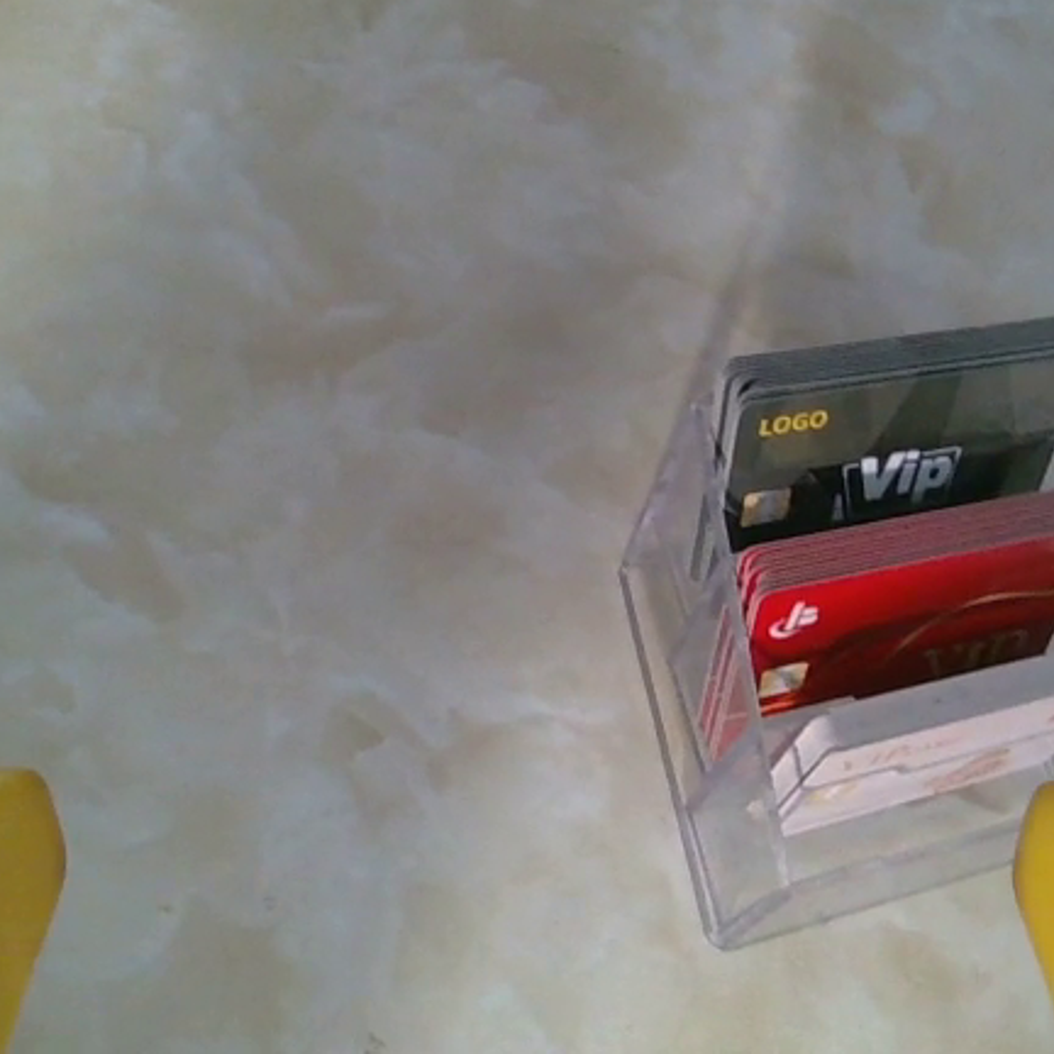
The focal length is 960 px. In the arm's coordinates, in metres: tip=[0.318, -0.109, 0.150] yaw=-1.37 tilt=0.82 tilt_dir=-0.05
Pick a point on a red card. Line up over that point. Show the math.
Red card: at (935, 611)
Going straight down, the gripper lands at: (386, 813)
Gap right in the image ≈ 0.110 m
Gap up in the image ≈ 0.043 m
Image right, in the arm's axes = (cos(yaw), sin(yaw)) = (cos(-1.37), sin(-1.37)) = (0.199, -0.980)
Image up, in the arm's axes = (-sin(yaw), cos(yaw)) = (0.980, 0.199)
Move = gap right · image right + gap up · image up = 0.110 · (0.199, -0.980) + 0.043 · (0.980, 0.199) = (0.064, -0.099) m
New position = tip + move = (0.318, -0.109) + (0.064, -0.099) = (0.382, -0.208) m
Distance to move = √(0.064² + (-0.099)²) = 0.118 m
Lined up already (within 0.02 m)? 0.118 ≥ 0.02, so no
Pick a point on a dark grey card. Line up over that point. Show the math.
Dark grey card: at (906, 440)
Going straight down, the gripper lands at: (386, 813)
Gap right in the image ≈ 0.099 m
Gap up in the image ≈ 0.077 m
Image right, in the arm's axes = (cos(yaw), sin(yaw)) = (cos(-1.37), sin(-1.37)) = (0.199, -0.980)
Image up, in the arm's axes = (-sin(yaw), cos(yaw)) = (0.980, 0.199)
Move = gap right · image right + gap up · image up = 0.099 · (0.199, -0.980) + 0.077 · (0.980, 0.199) = (0.095, -0.082) m
New position = tip + move = (0.318, -0.109) + (0.095, -0.082) = (0.413, -0.191) m
Distance to move = √(0.095² + (-0.082)²) = 0.125 m
Lined up already (within 0.02 m)? 0.125 ≥ 0.02, so no
